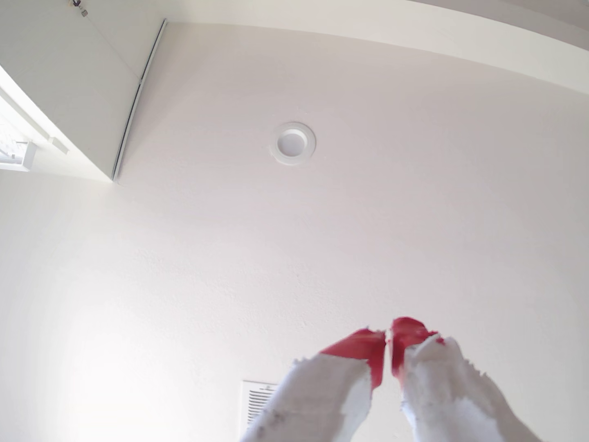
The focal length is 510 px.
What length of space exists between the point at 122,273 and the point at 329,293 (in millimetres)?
202

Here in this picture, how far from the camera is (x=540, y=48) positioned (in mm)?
466

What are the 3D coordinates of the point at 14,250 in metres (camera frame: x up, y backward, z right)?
(-0.030, -0.465, -0.313)

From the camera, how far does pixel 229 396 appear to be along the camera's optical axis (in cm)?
44.0

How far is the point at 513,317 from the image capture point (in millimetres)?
455

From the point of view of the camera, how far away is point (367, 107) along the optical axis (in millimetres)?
496

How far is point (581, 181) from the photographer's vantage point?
19.08 inches

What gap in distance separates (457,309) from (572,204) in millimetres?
179

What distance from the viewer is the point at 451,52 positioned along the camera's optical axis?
50.7cm

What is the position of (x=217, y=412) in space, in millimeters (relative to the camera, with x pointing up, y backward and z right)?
(-178, -437, -76)

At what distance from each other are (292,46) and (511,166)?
26.3cm

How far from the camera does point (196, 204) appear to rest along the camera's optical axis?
475 mm

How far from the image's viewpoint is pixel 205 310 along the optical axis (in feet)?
1.50

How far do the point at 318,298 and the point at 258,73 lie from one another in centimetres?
23.7

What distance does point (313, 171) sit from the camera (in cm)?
48.2

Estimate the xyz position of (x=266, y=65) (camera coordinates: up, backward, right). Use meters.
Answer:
(0.163, -0.505, -0.031)

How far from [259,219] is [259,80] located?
147 mm

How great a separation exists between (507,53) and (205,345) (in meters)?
0.44
